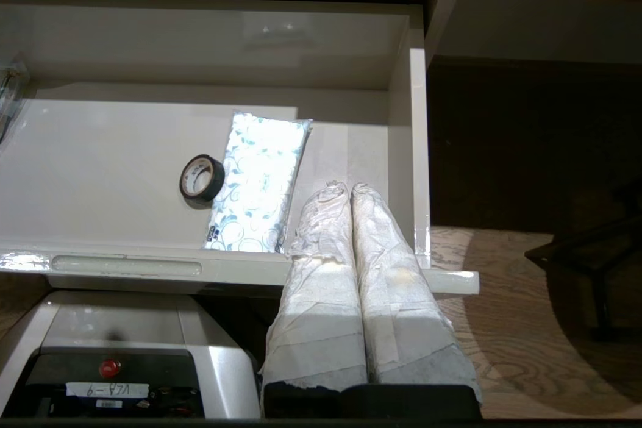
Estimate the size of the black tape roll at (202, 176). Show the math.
Physical size ≈ 6.1 cm
Opposite edges: (191, 200), (212, 158)
Size in the image = √((212 - 191)² + (200 - 158)²) = 47 px
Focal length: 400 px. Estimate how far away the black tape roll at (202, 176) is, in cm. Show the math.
Depth = focal length × physical size / size in the image = 400 × 6.1 / 47 = 51.9 cm
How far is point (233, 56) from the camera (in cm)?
50.9
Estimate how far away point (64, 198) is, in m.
0.54
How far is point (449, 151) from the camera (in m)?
0.96
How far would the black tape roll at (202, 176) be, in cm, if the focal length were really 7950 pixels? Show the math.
Depth = focal length × physical size / size in the image = 7950 × 6.1 / 47 = 1031.8 cm
